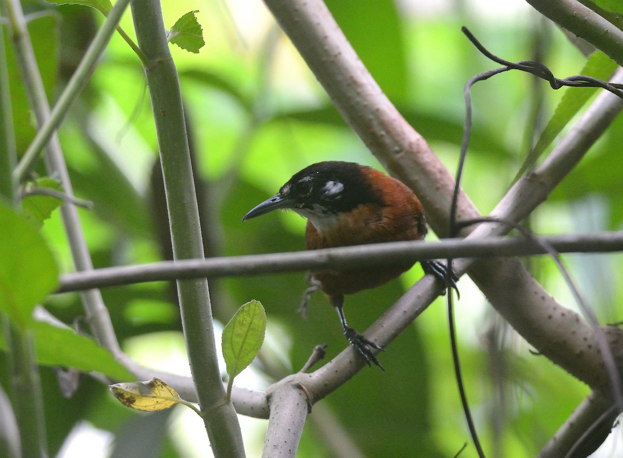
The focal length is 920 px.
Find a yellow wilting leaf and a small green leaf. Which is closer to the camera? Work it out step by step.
Yellow wilting leaf: pixel (148, 395), depth ≈ 34.6 cm
Small green leaf: pixel (570, 106), depth ≈ 39.3 cm
Comparison: 34.6 < 39.3
Answer: yellow wilting leaf
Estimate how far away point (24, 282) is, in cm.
26.5
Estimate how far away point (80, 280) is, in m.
0.27
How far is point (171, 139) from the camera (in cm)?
31.5
